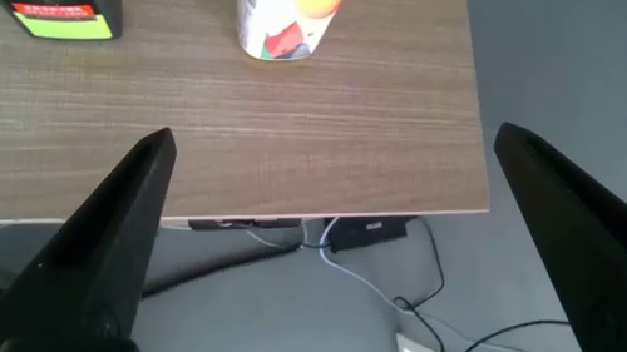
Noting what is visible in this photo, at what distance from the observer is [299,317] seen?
3.342 feet

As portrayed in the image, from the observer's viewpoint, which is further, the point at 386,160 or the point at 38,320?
the point at 386,160

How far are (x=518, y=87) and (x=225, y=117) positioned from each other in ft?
4.279

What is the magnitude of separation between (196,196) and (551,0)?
1.633 metres

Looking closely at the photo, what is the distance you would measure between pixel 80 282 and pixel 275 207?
22.7 centimetres

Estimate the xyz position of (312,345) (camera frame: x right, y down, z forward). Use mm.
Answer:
(-2, 414, 1016)

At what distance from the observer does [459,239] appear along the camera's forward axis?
1167 mm

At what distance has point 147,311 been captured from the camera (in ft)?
3.067

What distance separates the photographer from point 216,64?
0.979 feet

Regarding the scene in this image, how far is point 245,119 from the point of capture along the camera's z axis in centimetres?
29.8

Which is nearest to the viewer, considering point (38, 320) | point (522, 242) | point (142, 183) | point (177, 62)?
point (38, 320)

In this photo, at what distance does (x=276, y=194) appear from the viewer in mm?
296

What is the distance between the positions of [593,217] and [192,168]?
245mm

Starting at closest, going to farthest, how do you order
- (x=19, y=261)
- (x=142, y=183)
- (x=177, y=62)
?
(x=142, y=183), (x=177, y=62), (x=19, y=261)

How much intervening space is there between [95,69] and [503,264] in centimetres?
119.2

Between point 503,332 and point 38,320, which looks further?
point 503,332

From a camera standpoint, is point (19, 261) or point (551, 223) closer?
point (551, 223)

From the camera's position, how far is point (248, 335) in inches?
38.64

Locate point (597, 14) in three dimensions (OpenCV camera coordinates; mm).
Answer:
(1047, -598, 1499)

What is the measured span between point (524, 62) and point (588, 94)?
261mm

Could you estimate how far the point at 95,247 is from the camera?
75mm

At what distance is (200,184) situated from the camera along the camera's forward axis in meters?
0.283

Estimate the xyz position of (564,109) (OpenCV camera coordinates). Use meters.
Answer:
(0.838, -0.223, 1.369)
